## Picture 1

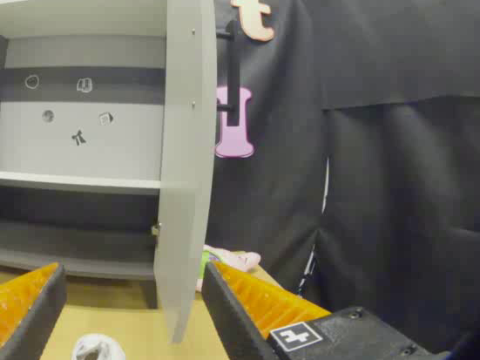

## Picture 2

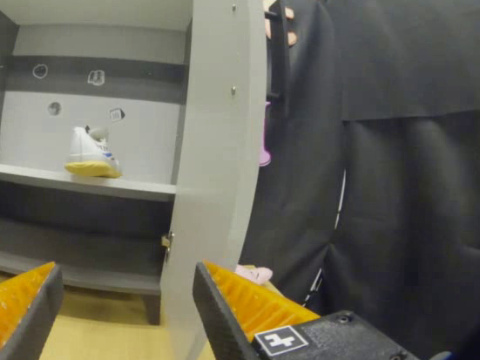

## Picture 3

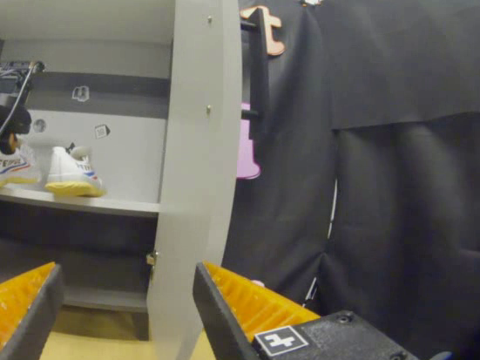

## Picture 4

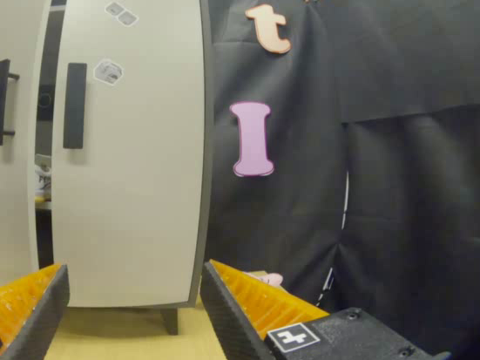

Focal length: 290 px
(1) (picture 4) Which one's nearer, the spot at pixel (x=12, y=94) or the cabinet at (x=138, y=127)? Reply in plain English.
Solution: Looking at the spot at pixel (x=12, y=94) and the cabinet at (x=138, y=127), the camera sits closer to the spot at pixel (x=12, y=94).
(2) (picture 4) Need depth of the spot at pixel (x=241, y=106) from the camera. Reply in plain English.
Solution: The spot at pixel (x=241, y=106) lies at roughly 109 centimeters from the camera.
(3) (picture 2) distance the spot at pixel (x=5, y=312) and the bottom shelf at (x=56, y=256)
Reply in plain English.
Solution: Going straight from the spot at pixel (x=5, y=312) to the bottom shelf at (x=56, y=256) covers 46 centimeters.
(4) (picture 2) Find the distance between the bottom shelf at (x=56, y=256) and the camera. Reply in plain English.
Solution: The z-distance from the camera to the bottom shelf at (x=56, y=256) is 43 centimeters.
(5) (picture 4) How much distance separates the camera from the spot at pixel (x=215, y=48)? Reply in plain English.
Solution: From where the picture was taken, the spot at pixel (x=215, y=48) is about 104 centimeters away.
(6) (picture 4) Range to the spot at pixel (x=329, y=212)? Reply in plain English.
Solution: The camera sees the spot at pixel (x=329, y=212) at a depth of 125 centimeters.
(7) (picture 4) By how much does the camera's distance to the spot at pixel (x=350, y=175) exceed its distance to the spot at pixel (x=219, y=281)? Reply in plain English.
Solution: The depth offset of the spot at pixel (x=350, y=175) relative to the spot at pixel (x=219, y=281) is 107 centimeters.
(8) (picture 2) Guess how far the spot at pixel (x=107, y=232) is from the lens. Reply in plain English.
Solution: In camera coordinates, the spot at pixel (x=107, y=232) has a depth of 63 centimeters.
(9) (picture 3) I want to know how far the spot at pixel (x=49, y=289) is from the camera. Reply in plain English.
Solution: The spot at pixel (x=49, y=289) appears at a camera distance of 10 centimeters.
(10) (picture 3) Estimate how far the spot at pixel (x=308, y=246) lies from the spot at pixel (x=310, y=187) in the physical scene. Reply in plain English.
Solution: Measured in 3D, the distance from the spot at pixel (x=310, y=187) to the spot at pixel (x=308, y=246) is 30 centimeters.
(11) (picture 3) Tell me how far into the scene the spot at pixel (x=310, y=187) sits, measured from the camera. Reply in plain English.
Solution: The z-distance from the camera to the spot at pixel (x=310, y=187) is 119 centimeters.
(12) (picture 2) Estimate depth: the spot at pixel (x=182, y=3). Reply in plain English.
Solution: Along the camera's viewing axis, the spot at pixel (x=182, y=3) is 51 centimeters out.
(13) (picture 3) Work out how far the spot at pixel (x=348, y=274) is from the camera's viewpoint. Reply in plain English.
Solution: Measured from the camera, the spot at pixel (x=348, y=274) is 112 centimeters away.
